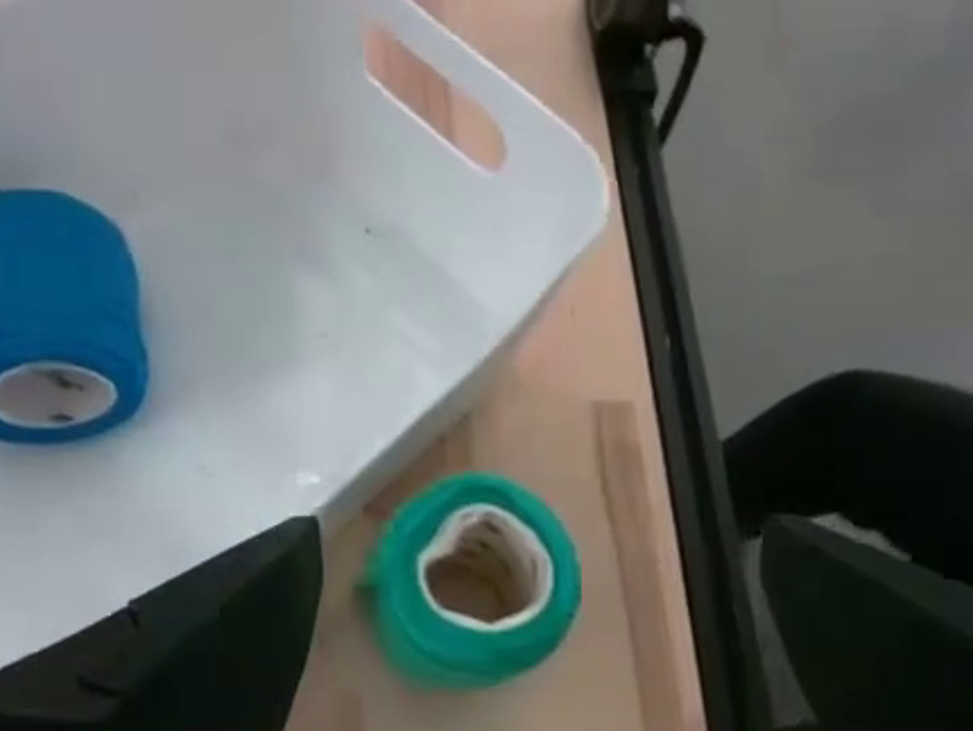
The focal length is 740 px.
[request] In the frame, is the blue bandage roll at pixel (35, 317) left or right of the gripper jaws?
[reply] left
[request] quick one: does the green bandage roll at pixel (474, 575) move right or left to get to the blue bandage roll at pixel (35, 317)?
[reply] left
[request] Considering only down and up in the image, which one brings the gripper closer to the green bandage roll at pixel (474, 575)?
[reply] down
